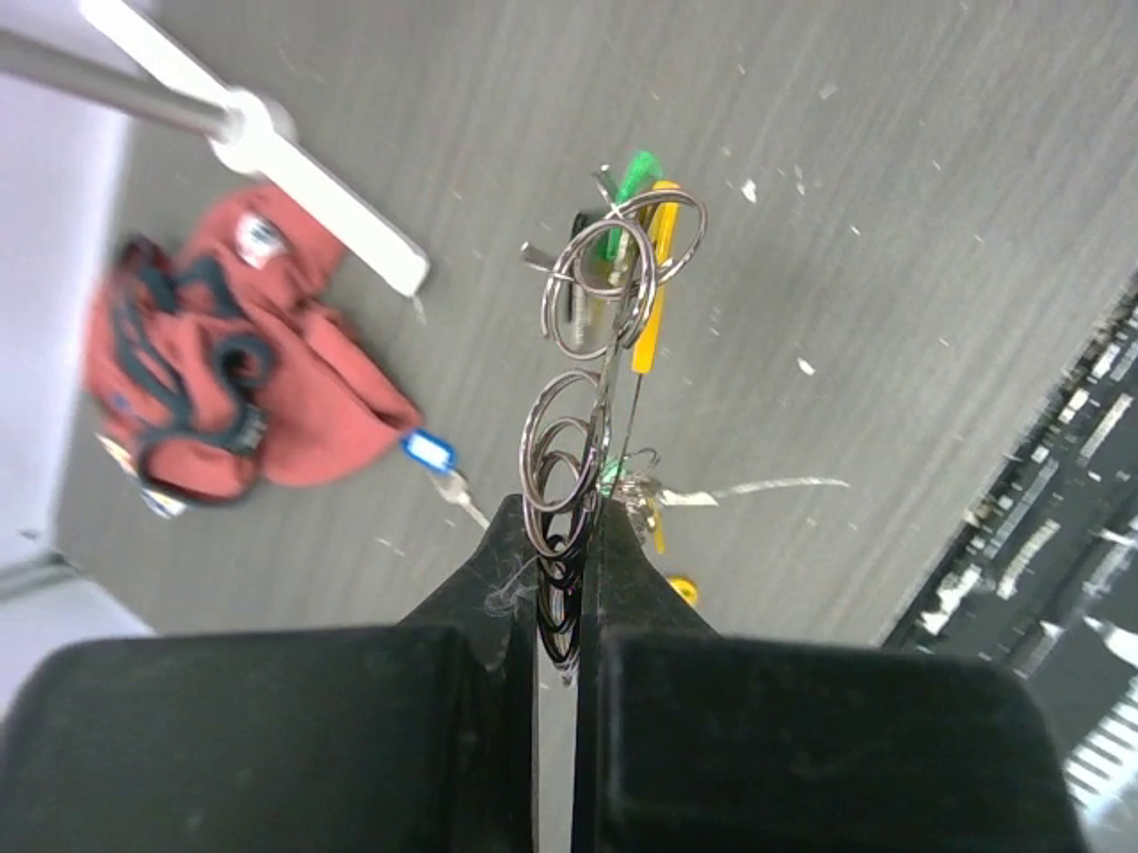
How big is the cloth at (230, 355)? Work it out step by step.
Actual size ≈ 20.1 cm
Endpoints: (182, 248), (288, 483)
Apparent size = √((288 − 182)² + (483 − 248)²) = 258 px
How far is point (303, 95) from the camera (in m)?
0.51
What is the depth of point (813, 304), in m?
0.40
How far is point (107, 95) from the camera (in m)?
0.41
